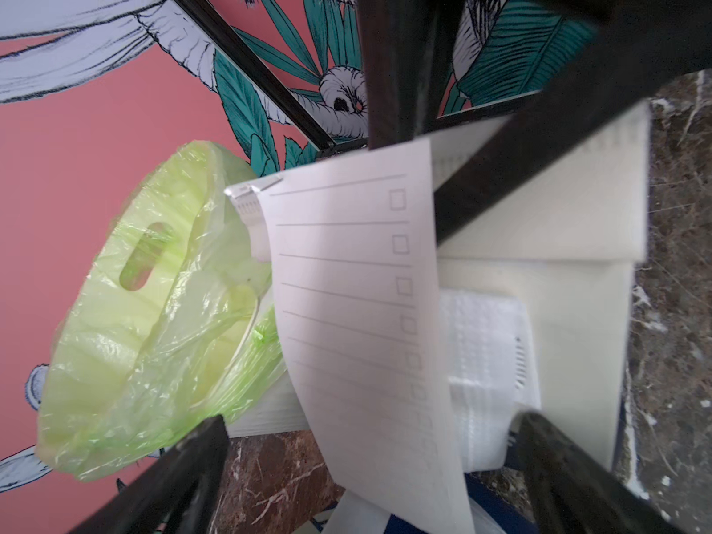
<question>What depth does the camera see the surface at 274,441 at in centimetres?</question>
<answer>Roughly 49 cm.</answer>
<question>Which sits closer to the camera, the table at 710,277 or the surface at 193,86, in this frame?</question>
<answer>The table at 710,277.</answer>
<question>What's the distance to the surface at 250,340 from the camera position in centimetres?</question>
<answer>Roughly 23 cm.</answer>
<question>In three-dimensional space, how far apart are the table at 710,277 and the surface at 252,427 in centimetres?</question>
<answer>Roughly 44 cm.</answer>
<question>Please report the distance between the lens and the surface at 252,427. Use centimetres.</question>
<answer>Roughly 29 cm.</answer>
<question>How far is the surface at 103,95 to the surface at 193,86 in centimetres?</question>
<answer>Roughly 14 cm.</answer>
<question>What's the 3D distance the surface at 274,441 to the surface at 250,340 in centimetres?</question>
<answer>Roughly 35 cm.</answer>
